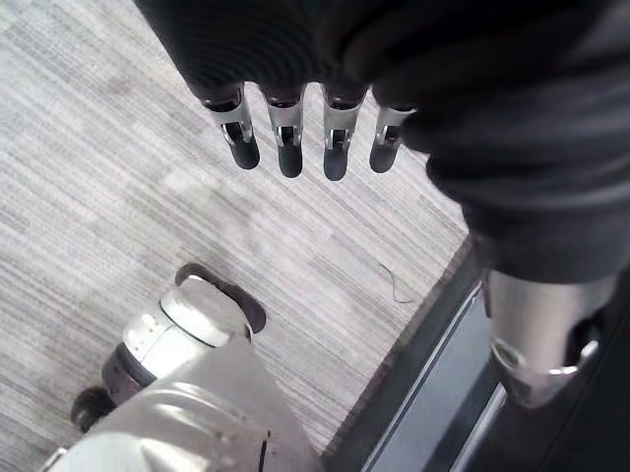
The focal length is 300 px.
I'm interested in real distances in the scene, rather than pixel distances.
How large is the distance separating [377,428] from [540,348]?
586 mm

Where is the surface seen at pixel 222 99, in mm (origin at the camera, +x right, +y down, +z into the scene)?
(-39, -56, 116)

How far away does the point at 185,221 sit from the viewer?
528 millimetres

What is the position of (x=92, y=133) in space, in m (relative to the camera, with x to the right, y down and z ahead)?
(-0.383, -0.185, 0.493)

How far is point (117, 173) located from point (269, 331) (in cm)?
38.0

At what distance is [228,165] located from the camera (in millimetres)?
543

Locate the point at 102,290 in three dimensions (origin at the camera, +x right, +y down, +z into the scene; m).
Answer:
(-0.371, 0.076, 0.500)

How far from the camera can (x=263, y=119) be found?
55.2 cm

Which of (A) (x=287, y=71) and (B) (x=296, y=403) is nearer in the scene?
(A) (x=287, y=71)

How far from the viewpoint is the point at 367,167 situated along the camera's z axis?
1.973 ft

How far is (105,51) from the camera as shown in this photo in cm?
49.4

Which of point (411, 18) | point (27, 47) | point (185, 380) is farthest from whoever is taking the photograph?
point (27, 47)

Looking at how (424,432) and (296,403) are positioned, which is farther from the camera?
(296,403)

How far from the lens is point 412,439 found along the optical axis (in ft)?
1.74

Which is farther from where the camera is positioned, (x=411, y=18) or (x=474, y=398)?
(x=474, y=398)

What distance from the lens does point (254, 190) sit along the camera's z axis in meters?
0.55

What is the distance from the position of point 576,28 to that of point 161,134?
1.945 ft

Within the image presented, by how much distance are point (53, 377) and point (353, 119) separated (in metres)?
0.63

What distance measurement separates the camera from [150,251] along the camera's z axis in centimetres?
51.6

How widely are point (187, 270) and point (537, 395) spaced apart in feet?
1.76

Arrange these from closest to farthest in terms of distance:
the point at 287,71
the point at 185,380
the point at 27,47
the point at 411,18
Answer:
the point at 411,18 → the point at 287,71 → the point at 185,380 → the point at 27,47

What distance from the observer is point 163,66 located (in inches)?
20.22

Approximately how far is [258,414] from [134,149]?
19.02 inches
